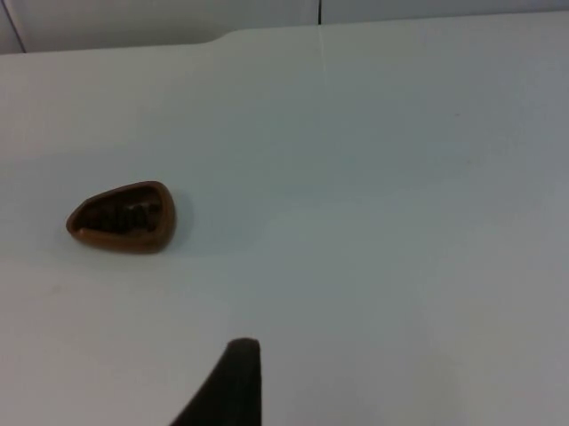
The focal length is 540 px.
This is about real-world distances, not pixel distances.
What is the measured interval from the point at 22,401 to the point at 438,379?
0.306m

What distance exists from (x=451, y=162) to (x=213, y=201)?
24.0cm

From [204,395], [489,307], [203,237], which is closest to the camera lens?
[204,395]

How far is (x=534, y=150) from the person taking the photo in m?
0.553

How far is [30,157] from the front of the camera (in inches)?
22.54

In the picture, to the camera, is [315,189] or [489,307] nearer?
[489,307]

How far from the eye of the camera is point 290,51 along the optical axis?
68.3 centimetres

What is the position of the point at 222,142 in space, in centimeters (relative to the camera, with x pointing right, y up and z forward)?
(-6.5, 9.2, 57.9)

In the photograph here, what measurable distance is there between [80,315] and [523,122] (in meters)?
0.479

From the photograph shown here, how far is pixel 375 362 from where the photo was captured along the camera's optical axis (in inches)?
16.19

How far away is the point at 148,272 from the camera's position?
47.3cm

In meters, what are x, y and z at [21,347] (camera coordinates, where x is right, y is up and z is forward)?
(-0.206, -0.094, 0.431)

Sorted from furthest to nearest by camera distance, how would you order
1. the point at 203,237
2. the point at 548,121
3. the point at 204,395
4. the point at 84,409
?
the point at 548,121, the point at 203,237, the point at 84,409, the point at 204,395

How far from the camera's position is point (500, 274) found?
0.459 m

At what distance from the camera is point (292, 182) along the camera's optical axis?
0.537m

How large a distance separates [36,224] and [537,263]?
451mm

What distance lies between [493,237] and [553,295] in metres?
0.069

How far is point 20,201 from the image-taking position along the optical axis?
1.750 feet

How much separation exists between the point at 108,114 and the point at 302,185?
24.7 centimetres

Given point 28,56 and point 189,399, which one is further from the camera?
point 28,56

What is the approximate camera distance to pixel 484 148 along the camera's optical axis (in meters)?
0.558

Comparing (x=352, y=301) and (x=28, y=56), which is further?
(x=28, y=56)

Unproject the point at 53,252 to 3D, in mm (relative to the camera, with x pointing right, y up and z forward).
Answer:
(-206, -22, 491)
